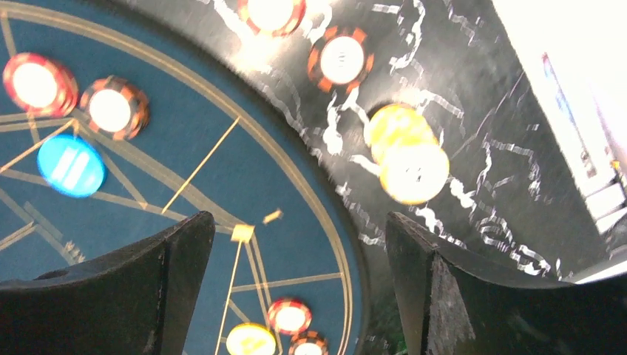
### How far ahead of your fingertips is the red-and-white chip near (x=288, y=312), counting only the way the gripper faces? Roughly is fine.
18 millimetres.

### What's the distance between the gripper's fingertips and the disc near (x=251, y=340)? Roughly is fine.
242 millimetres.

### If you want to line up with the red-and-white chip near (x=288, y=312), is it a left or a right move?
Left.

